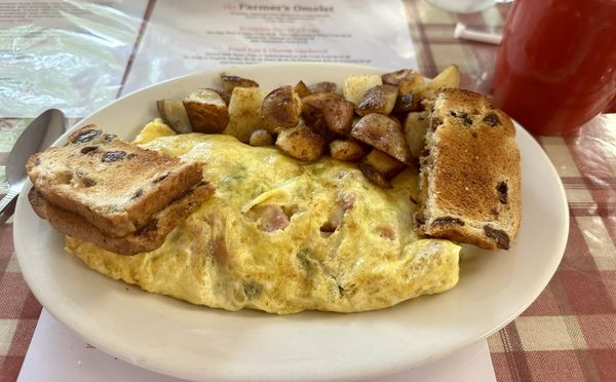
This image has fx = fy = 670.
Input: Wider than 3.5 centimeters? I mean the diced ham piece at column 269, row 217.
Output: No.
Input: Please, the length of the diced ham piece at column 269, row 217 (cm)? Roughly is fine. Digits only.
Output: 2
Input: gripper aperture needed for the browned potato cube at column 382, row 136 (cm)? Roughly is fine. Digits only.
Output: 2
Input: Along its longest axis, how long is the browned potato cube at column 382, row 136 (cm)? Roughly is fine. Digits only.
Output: 4
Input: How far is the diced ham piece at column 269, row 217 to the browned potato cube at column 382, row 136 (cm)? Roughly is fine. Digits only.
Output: 9
